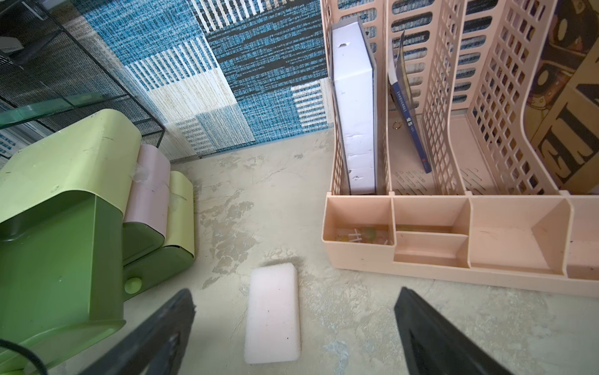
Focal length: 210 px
- How far is the peach desk organizer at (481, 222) in front of your fingers, counting only the direction they point?
- approx. 0.157 metres
- how far sideways is the peach desk organizer from the tool tip
- right: 0.232 metres
- right shift needed to reach the sponge?
- no
- Question for the scene: gripper goes 0.06 metres ahead in its facing direction — is the sponge still beyond it?
- yes
